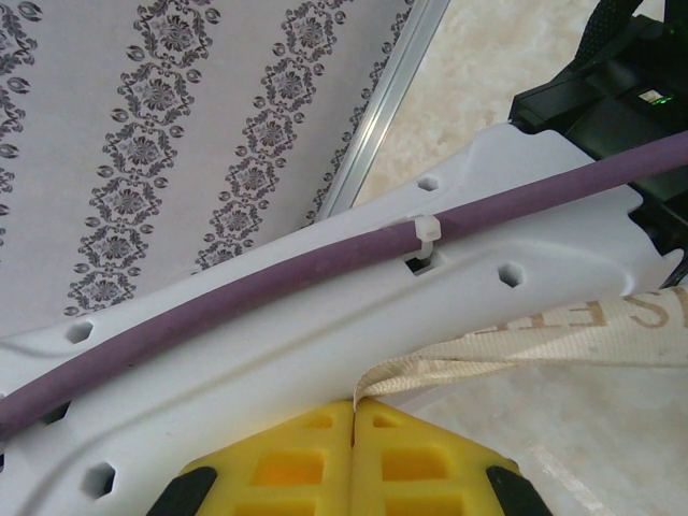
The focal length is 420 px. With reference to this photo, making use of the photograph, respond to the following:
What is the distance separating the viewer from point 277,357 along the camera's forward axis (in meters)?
0.086

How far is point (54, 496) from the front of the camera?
7.4 cm

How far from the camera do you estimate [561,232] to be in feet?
0.326

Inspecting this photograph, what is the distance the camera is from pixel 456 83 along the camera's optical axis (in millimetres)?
401

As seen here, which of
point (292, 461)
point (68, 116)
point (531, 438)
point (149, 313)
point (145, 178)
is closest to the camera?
point (292, 461)

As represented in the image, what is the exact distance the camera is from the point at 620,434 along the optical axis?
0.916ft

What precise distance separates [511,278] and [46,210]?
46.6 cm

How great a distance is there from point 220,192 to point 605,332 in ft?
1.558

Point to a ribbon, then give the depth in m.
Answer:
(538, 333), 0.097 m

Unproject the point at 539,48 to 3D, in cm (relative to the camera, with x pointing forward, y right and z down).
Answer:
(34.4, 16.0, -17.5)

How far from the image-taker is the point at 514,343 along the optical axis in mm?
96

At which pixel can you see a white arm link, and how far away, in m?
(323, 323), 0.089 m

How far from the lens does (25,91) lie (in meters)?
0.359

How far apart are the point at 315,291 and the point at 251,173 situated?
45.4cm

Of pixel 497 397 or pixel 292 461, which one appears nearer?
pixel 292 461

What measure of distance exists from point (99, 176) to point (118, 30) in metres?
0.140

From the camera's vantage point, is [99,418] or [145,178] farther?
[145,178]

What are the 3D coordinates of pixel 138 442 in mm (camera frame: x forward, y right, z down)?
(78, -39, 34)

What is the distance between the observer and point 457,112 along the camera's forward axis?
397 millimetres
